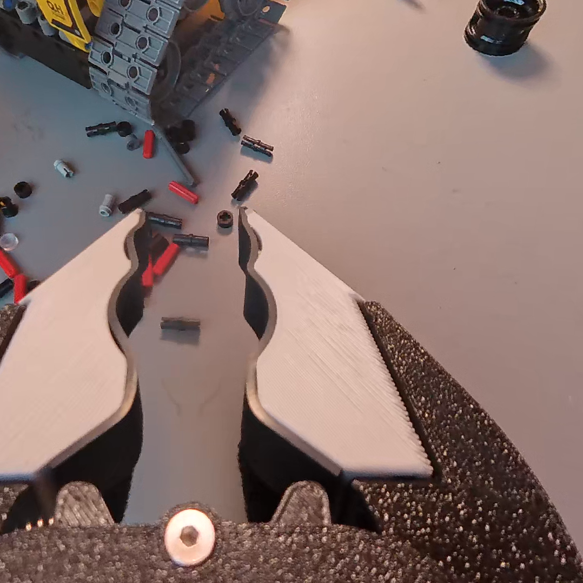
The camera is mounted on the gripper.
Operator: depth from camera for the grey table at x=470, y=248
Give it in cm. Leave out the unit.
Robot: 20.5
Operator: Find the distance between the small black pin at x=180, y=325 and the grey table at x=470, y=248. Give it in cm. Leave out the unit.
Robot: 12.8
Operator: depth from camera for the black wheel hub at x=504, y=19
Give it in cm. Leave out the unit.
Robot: 23.7
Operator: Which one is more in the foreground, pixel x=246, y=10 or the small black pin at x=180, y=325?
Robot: small black pin at x=180, y=325
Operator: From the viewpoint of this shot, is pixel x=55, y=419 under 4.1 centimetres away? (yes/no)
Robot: no
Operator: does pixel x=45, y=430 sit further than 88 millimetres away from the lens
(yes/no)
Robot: no
